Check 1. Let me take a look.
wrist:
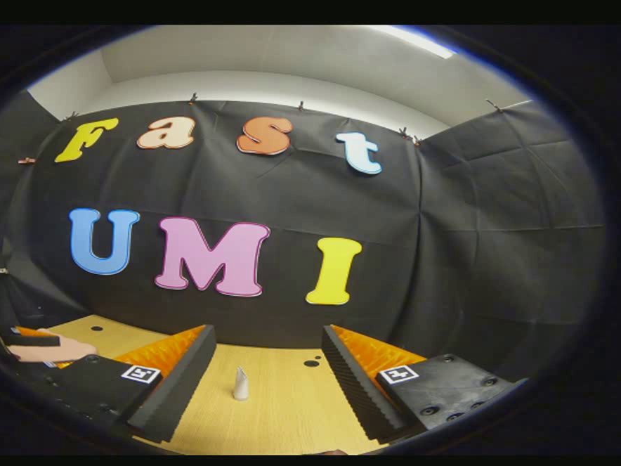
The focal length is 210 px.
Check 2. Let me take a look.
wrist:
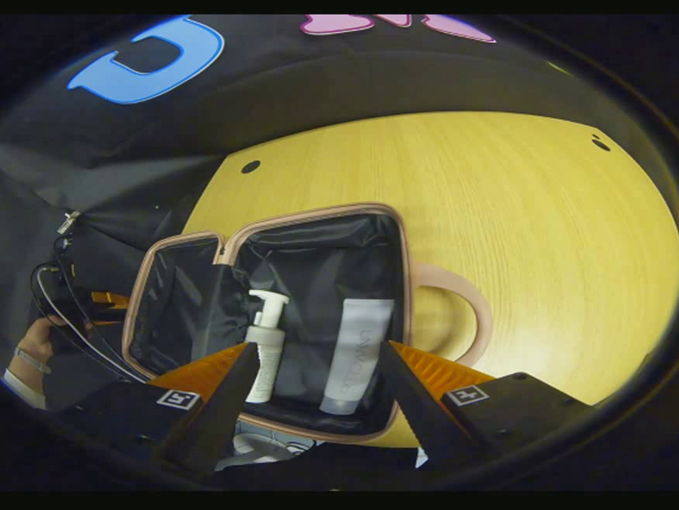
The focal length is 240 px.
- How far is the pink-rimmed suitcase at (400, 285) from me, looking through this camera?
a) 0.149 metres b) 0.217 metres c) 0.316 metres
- b)
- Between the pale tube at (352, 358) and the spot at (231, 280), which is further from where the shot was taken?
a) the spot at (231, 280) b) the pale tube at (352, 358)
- a)
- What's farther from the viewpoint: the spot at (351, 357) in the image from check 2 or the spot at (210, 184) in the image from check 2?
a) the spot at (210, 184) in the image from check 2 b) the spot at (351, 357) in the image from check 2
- a)
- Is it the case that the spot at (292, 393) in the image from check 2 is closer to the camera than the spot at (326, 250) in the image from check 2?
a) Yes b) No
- a)
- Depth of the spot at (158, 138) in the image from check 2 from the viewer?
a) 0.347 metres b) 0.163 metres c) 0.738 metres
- a)
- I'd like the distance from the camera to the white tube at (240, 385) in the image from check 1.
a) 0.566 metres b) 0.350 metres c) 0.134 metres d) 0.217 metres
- b)
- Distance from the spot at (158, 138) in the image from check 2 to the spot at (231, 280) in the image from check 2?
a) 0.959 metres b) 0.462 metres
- b)
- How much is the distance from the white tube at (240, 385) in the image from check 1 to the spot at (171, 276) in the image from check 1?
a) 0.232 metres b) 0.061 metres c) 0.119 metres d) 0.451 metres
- d)
